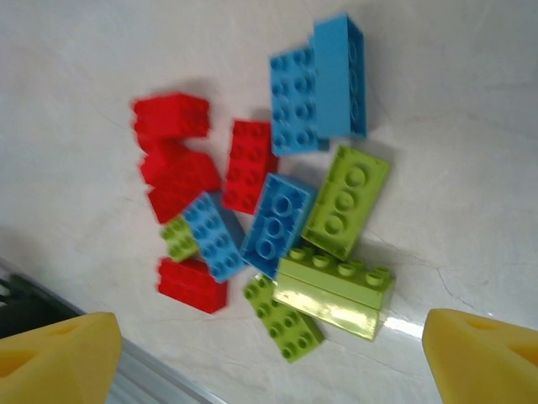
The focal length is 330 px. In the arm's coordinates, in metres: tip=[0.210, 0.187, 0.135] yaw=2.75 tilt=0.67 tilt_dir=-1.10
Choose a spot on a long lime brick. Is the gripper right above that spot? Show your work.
Long lime brick: at (336, 287)
Going straight down, the gripper lands at: (378, 251)
Error right in the image ≈ -0.016 m
Error up in the image ≈ -0.016 m
Image right, in the arm's axes = (cos(yaw), sin(yaw)) = (cos(2.75), sin(2.75)) = (-0.924, 0.382)
Image up, in the arm's axes = (-sin(yaw), cos(yaw)) = (-0.382, -0.924)
Move = error right × image right + error up × image up = -0.016 × (-0.924, 0.382) + (-0.016) × (-0.382, -0.924) = (0.021, 0.009) m
New position = tip + move = (0.210, 0.187) + (0.021, 0.009) = (0.231, 0.196) m
Distance to move = √(0.021² + 0.009²) = 0.023 m
Lined up (within 0.02 m)? 0.023 ≥ 0.02, so no
